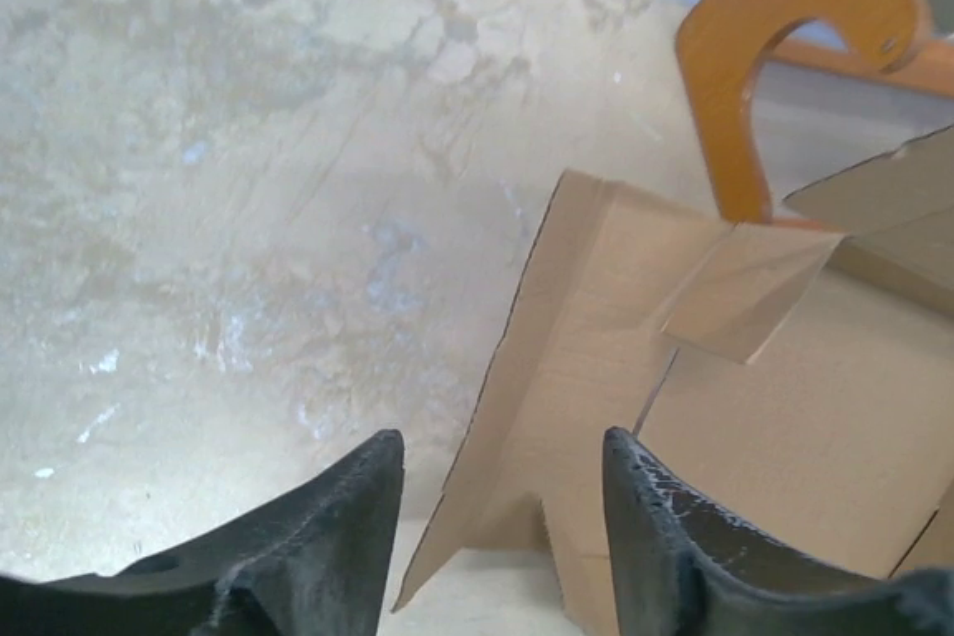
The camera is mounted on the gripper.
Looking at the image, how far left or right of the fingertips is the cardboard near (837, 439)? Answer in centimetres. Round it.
18 centimetres to the right
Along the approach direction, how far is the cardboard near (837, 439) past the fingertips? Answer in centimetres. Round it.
around 12 centimetres
